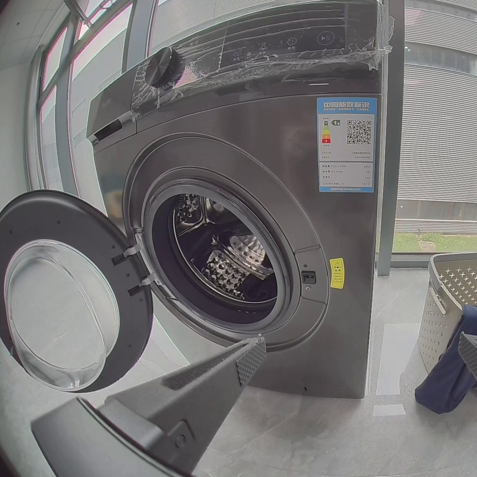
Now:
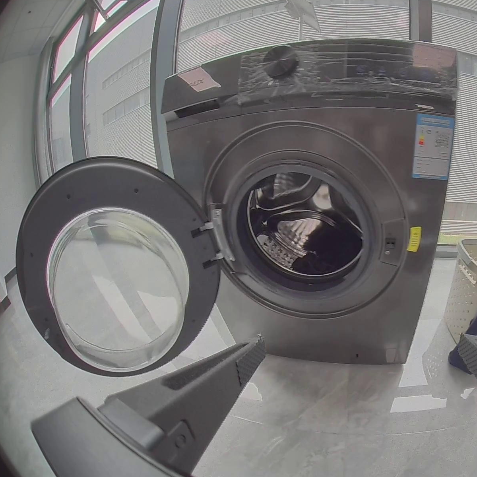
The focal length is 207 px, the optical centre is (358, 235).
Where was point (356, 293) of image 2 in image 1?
[285, 329]
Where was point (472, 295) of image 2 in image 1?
[442, 326]
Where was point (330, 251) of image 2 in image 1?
hidden
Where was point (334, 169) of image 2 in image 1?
[226, 186]
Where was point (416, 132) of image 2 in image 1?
[317, 125]
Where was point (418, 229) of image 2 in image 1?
[339, 261]
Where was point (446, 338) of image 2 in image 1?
[417, 367]
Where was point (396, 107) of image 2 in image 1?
[285, 95]
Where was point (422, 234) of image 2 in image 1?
[346, 266]
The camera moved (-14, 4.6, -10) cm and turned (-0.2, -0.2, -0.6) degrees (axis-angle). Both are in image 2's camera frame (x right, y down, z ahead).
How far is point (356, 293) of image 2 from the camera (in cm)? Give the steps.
Same point in image 1: (285, 329)
Lens distortion: too large to triangulate
Depth: about 47.5 cm
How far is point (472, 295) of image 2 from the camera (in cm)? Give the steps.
Same point in image 1: (442, 326)
Lens distortion: too large to triangulate
Depth: about 58.0 cm
